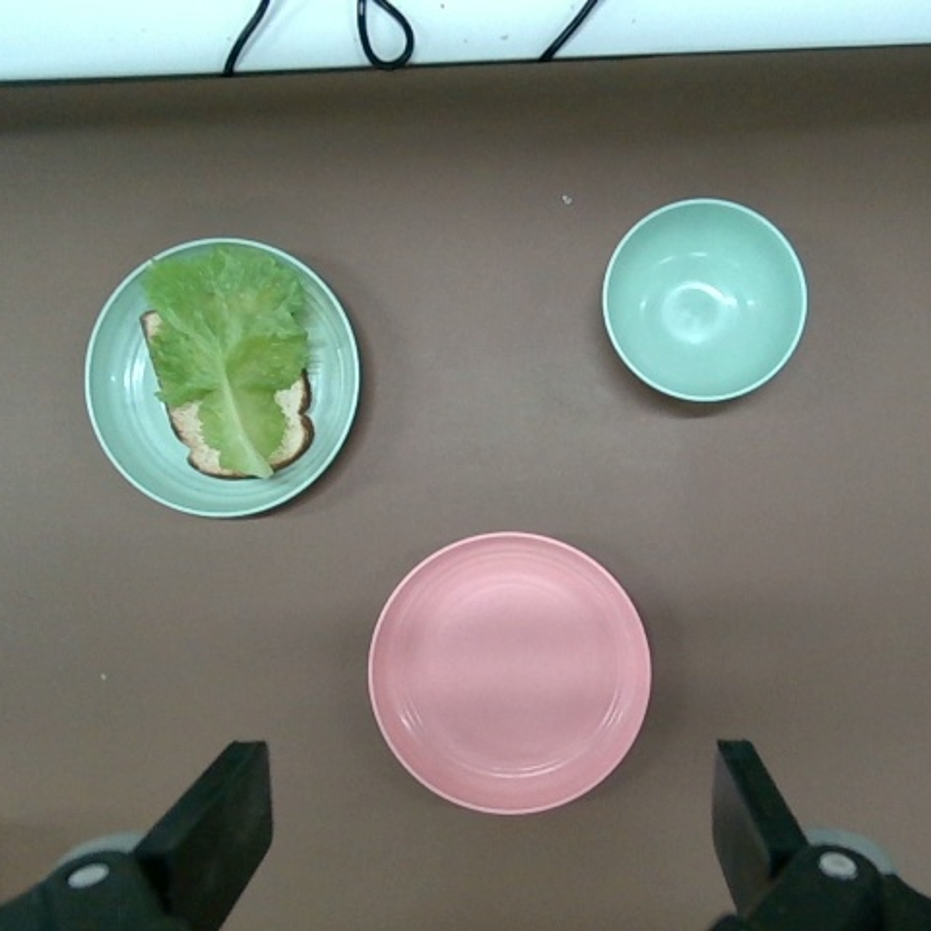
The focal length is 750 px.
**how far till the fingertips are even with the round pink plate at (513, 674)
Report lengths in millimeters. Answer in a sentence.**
Along the gripper's pointing direction, the round pink plate at (513, 674) lies ahead of the fingertips by 373 mm.

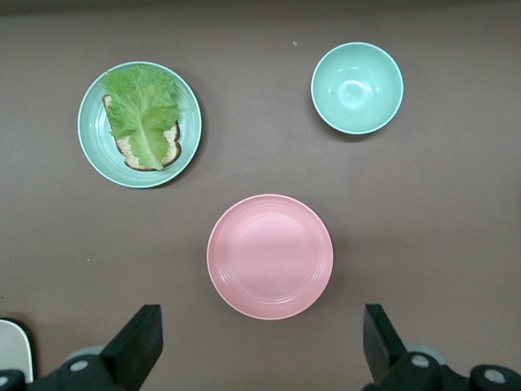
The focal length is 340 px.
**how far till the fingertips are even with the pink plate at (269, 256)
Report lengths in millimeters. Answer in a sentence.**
Along the gripper's pointing direction, the pink plate at (269, 256) lies ahead of the fingertips by 385 mm.

